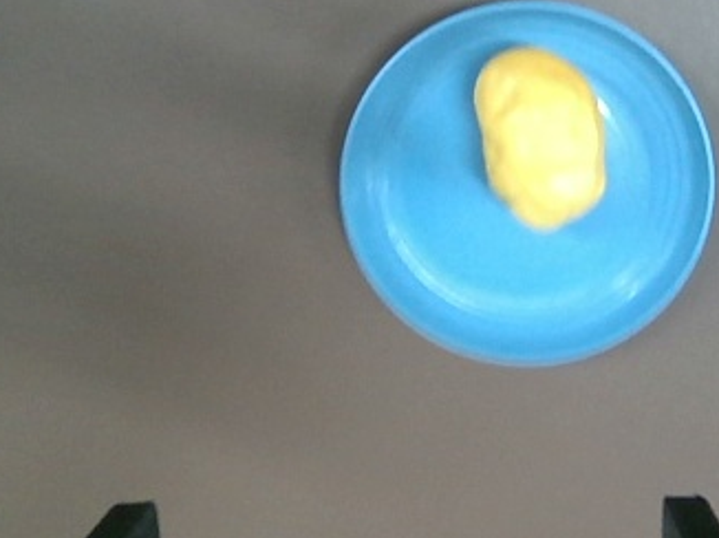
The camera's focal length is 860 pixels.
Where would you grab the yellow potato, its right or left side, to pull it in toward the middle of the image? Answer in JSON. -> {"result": "left"}
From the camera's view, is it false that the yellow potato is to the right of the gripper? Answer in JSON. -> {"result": "no"}
